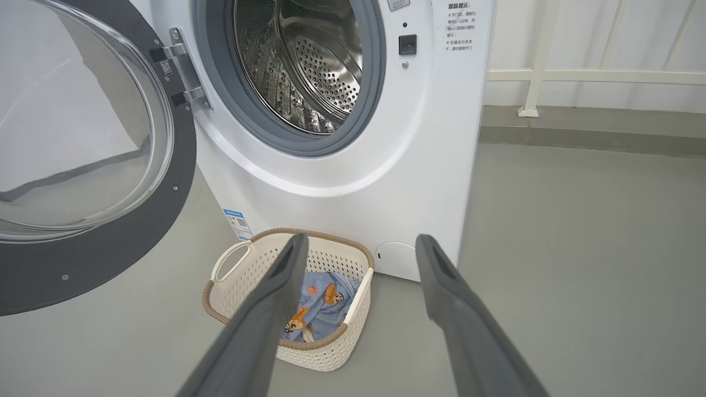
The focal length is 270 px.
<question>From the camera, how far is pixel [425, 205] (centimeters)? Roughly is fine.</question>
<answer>roughly 43 centimeters</answer>
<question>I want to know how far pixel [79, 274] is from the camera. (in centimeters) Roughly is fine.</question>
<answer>roughly 34 centimeters</answer>
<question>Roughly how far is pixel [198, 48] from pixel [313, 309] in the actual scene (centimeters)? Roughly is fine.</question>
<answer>roughly 47 centimeters</answer>
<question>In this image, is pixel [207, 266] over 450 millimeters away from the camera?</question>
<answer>yes</answer>
